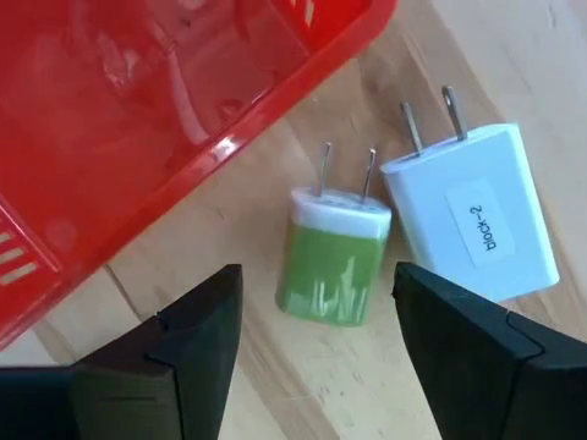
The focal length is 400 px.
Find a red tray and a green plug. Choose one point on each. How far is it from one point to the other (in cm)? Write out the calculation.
Red tray: pixel (83, 159), depth: about 14.4 cm
Green plug: pixel (330, 259), depth: about 12.1 cm
Difference across the image: about 9.4 cm
Depth difference = 14.4 - 12.1 = 2.3 cm
Straight-line distance = sqrt(difference across the image^2 + depth difference^2) = sqrt(9.4^2 + 2.3^2) = 9.7 cm
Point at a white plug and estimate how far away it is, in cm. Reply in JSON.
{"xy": [475, 214], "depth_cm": 11.4}
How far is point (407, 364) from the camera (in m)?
0.150
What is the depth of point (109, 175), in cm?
14.5
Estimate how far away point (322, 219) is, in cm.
11.9
